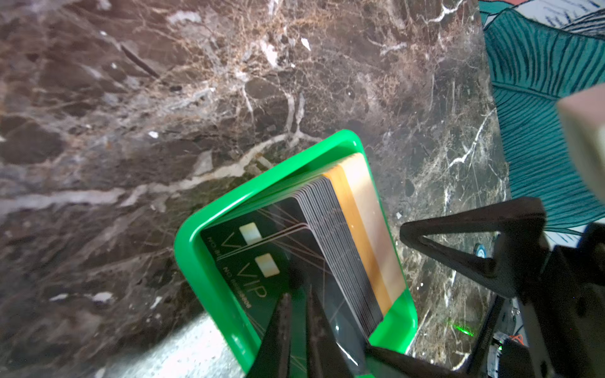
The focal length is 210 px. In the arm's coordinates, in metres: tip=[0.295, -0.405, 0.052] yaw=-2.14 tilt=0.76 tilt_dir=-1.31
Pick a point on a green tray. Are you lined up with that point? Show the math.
Green tray: at (394, 334)
Where the gripper would land if lowered straight down: (294, 305)
Gap right in the picture ≈ 0.078 m
Gap up in the picture ≈ -0.038 m
Picture right, in the arm's axes = (cos(yaw), sin(yaw)) = (cos(-2.14), sin(-2.14)) = (-0.539, -0.842)
Picture up, in the arm's axes = (-sin(yaw), cos(yaw)) = (0.842, -0.539)
Move = gap right * picture right + gap up * picture up = 0.078 * (-0.539, -0.842) + (-0.038) * (0.842, -0.539) = (-0.074, -0.045) m
Goal = tip + move = (0.295, -0.405) + (-0.074, -0.045) = (0.221, -0.450) m
Distance to move = sqrt((-0.074)^2 + (-0.045)^2) = 0.087 m
Lined up (within 0.02 m)? 0.087 >= 0.02, so no
